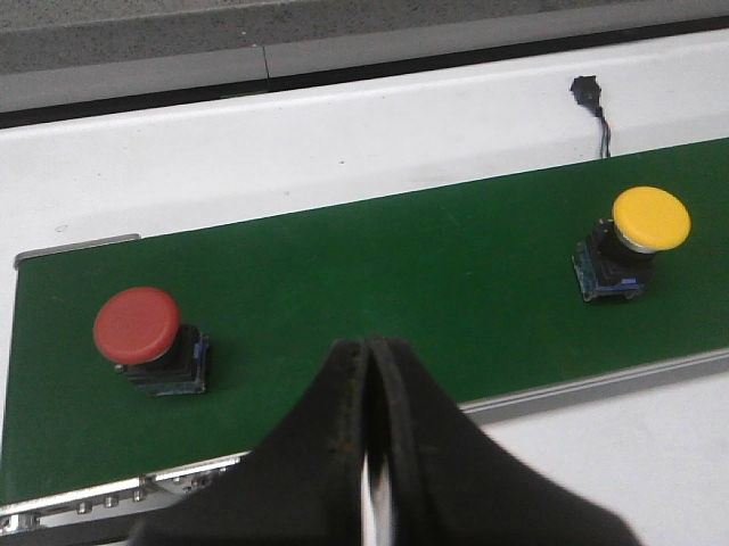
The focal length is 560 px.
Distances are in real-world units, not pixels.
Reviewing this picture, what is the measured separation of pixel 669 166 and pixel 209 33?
360 millimetres

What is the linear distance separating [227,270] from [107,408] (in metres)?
0.102

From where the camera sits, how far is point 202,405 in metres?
0.311

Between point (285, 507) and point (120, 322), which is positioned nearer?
point (285, 507)

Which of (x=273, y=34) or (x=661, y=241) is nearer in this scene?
(x=661, y=241)

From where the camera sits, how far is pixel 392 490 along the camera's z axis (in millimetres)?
82

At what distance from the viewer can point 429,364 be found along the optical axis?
12.76 inches

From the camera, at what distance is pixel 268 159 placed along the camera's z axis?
48.0 cm

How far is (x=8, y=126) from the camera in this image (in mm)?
496

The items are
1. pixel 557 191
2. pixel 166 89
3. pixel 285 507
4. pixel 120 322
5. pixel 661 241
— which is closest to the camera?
pixel 285 507

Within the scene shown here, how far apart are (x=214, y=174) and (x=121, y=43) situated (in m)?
0.122

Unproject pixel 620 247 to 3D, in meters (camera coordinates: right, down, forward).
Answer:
(0.143, 0.000, 0.316)

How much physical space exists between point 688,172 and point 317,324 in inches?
10.84

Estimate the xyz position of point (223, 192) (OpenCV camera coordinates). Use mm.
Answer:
(-117, -45, 462)

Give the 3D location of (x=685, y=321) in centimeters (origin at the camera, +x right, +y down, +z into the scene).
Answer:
(19.1, 4.4, 33.6)

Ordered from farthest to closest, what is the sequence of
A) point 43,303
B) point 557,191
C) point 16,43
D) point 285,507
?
point 16,43 → point 557,191 → point 43,303 → point 285,507

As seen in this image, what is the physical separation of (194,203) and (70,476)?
226 mm

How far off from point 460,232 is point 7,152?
39.0cm

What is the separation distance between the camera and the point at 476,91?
0.521 meters

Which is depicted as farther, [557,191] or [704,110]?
[704,110]

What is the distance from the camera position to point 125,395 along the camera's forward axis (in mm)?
313

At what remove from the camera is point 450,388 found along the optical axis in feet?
1.042

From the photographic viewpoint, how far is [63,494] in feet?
0.943
